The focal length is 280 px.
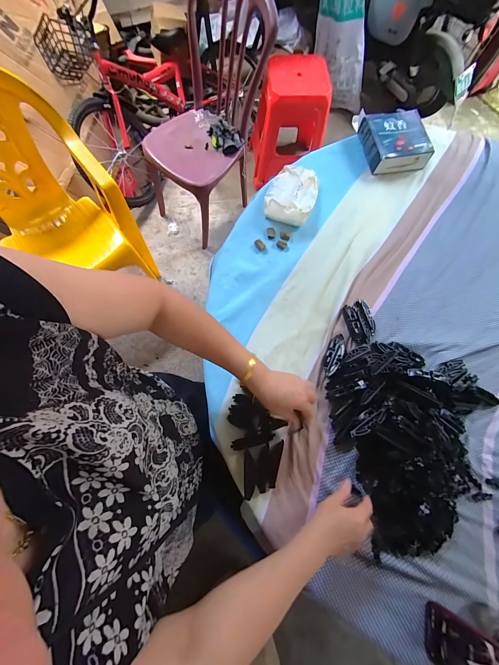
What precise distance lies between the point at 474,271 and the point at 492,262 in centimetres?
6.1

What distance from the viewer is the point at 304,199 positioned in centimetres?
65.5

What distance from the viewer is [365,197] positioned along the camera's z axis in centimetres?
70.4

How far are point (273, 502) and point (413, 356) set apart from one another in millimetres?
395

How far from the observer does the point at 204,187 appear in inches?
49.77

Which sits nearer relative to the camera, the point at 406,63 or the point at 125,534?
the point at 125,534

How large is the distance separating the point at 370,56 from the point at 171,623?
2961mm

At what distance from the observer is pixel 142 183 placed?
1.725 metres

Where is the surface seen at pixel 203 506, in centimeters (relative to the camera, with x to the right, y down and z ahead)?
(-16.3, 60.7, 98.3)

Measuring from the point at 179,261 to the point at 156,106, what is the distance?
122.4 cm

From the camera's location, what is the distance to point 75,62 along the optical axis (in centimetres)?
132.7

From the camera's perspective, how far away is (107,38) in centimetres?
180.0

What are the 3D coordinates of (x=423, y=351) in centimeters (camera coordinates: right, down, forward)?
(36.5, 3.8, 59.1)

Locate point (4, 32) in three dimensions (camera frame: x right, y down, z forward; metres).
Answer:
(-1.124, -1.377, 1.256)

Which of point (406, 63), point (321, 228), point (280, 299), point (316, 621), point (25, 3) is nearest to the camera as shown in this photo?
point (280, 299)

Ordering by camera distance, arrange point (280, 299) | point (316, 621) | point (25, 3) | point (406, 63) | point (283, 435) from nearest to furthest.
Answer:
1. point (283, 435)
2. point (280, 299)
3. point (316, 621)
4. point (25, 3)
5. point (406, 63)

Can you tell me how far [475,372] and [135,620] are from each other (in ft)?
2.249

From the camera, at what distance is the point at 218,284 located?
61.2 centimetres

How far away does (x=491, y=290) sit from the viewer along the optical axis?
25.72 inches

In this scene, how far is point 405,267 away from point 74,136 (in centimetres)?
123.5

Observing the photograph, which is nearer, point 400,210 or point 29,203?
point 400,210

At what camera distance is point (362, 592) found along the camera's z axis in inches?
18.74

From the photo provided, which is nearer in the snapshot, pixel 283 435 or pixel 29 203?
pixel 283 435
